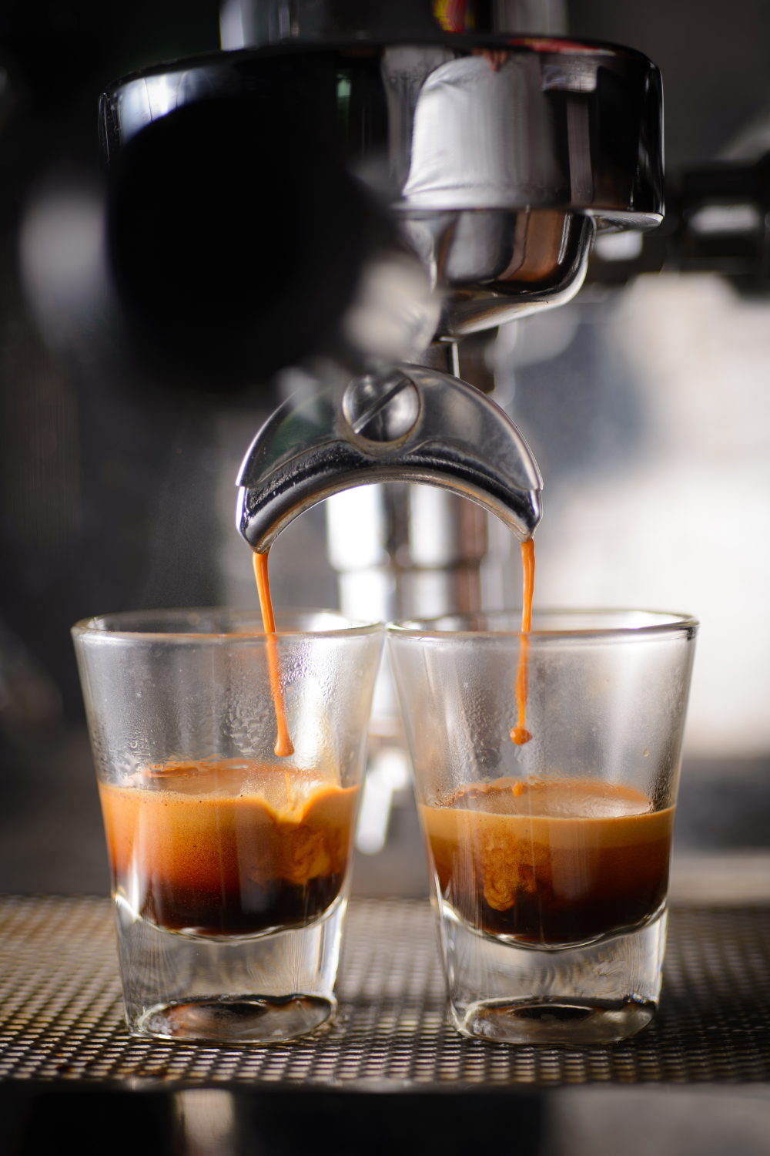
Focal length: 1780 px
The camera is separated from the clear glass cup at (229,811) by 29 cm.
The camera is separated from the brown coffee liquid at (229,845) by 29 cm.
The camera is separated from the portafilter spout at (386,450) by 28 cm.
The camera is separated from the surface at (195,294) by 25 cm.
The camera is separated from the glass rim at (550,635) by 29 cm.
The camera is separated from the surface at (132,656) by 30 cm.
